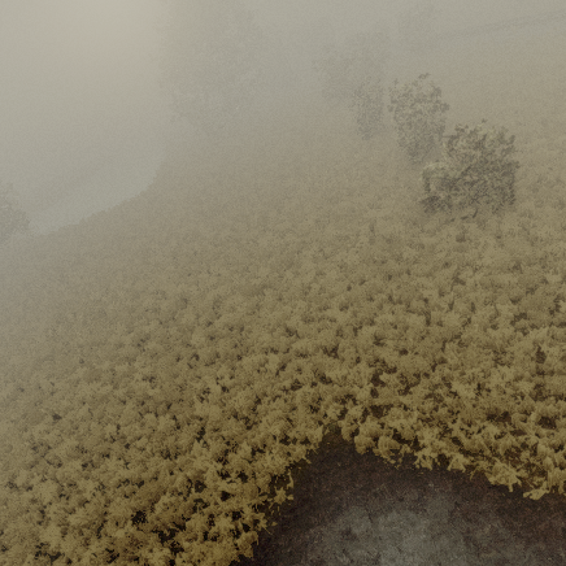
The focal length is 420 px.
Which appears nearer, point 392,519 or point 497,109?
point 392,519

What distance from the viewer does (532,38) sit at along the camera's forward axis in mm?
31908

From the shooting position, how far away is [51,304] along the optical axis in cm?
2316

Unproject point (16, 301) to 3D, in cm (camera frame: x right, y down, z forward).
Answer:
(-1832, 128, 2651)

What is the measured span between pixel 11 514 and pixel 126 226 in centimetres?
2368

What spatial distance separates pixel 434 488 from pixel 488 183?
427 inches

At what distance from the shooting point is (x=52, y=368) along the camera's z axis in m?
17.2

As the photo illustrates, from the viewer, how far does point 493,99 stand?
2563 cm

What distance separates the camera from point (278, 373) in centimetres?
1291

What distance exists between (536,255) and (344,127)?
74.0 feet

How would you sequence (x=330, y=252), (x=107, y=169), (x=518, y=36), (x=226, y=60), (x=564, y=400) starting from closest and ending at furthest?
(x=564, y=400) < (x=330, y=252) < (x=518, y=36) < (x=226, y=60) < (x=107, y=169)

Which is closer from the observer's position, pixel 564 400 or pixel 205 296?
pixel 564 400

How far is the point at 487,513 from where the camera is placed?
8029 millimetres

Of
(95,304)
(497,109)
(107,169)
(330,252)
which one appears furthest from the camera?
(107,169)

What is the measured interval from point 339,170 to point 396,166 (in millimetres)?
3228

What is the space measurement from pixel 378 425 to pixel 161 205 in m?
26.9

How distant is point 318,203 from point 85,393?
46.7ft

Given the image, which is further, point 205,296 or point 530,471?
point 205,296

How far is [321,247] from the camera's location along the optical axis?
18.3 meters
